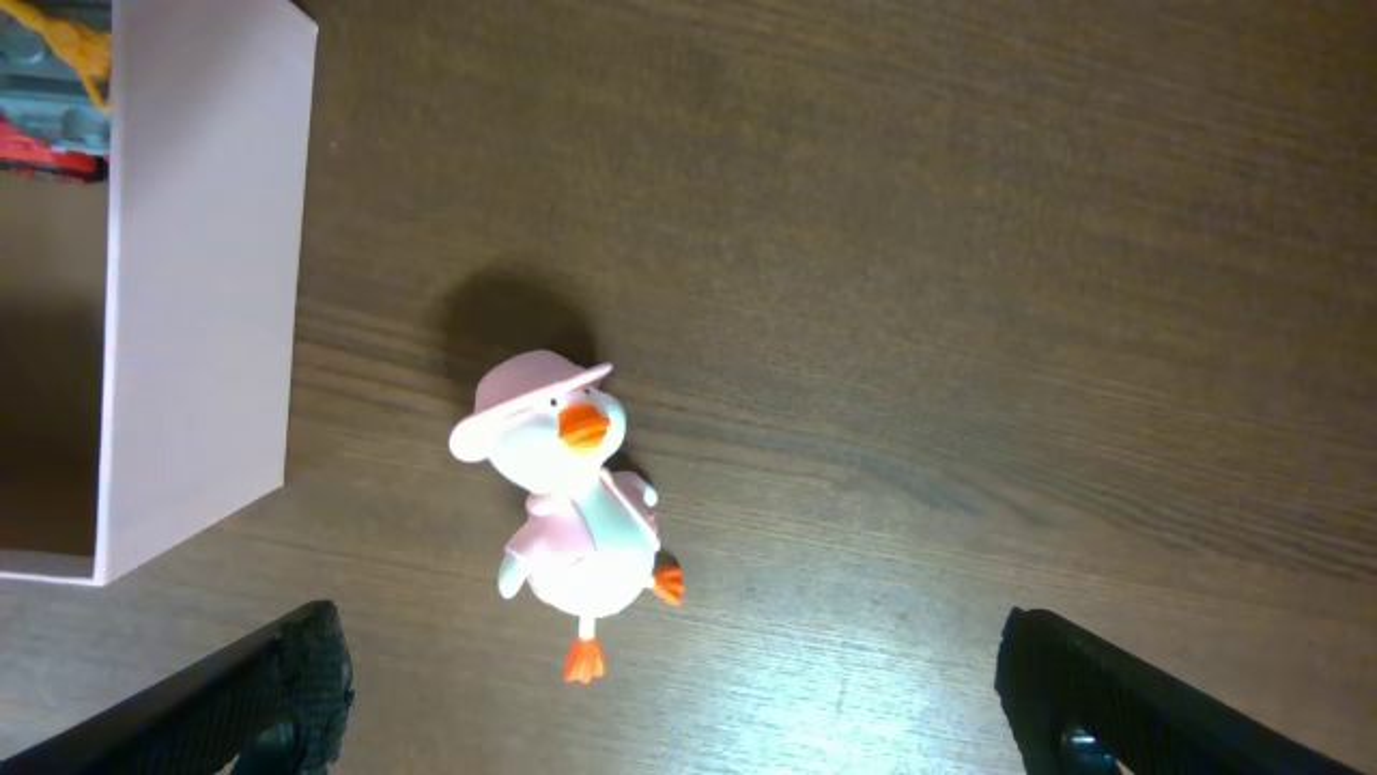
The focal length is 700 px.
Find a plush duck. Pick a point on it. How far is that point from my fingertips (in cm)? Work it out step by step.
Where the fingertips would meet: at (680, 641), depth: about 9.5 cm
Plush duck: at (543, 427), depth: about 24.9 cm
Ahead = object depth - fingertip depth = 24.9 - 9.5 = 15.4 cm
Right of the fingertips: about -4.9 cm
Down from the fingertips: about -2.0 cm
Distance = sqrt(ahead^2 + right^2 + down^2) = sqrt(15.4^2 + (-4.9)^2 + (-2.0)^2) = 16.3 cm
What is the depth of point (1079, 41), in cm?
29.7
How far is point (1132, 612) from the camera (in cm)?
33.3
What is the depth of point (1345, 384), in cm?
32.7
